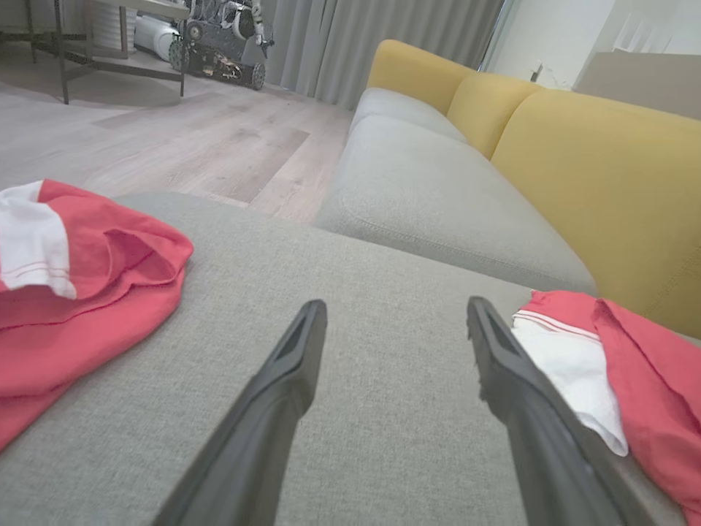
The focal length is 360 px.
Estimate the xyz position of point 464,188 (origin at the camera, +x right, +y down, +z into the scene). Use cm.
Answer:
(26.5, -17.4, 81.0)

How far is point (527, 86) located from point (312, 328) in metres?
1.800

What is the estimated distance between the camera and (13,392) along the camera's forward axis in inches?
7.12

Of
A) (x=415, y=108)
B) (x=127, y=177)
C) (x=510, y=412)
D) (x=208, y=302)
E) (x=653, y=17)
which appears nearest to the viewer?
(x=510, y=412)

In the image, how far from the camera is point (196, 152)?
60.95 inches

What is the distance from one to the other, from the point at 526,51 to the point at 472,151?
58.10 inches

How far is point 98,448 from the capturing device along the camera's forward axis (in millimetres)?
180

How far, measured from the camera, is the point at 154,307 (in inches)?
9.82

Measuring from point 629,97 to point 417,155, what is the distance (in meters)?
0.942

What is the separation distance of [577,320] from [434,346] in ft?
0.506

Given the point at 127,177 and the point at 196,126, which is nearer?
the point at 127,177

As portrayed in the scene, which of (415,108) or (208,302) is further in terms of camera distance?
(415,108)

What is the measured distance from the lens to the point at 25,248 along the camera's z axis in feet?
0.736

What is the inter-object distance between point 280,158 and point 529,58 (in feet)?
5.640

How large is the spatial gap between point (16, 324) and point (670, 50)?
7.047ft

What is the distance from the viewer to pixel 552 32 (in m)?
1.946

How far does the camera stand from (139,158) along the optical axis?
1359 mm

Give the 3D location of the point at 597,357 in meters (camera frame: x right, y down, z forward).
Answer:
(0.203, 0.078, 0.267)

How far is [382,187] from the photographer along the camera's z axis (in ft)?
2.263

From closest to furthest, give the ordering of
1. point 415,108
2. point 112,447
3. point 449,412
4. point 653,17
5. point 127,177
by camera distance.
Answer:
point 112,447
point 449,412
point 127,177
point 653,17
point 415,108

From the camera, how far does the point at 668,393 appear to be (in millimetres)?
234

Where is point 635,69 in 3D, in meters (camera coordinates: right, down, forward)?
(1.054, -0.728, 1.203)

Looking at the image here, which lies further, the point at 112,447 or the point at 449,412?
the point at 449,412
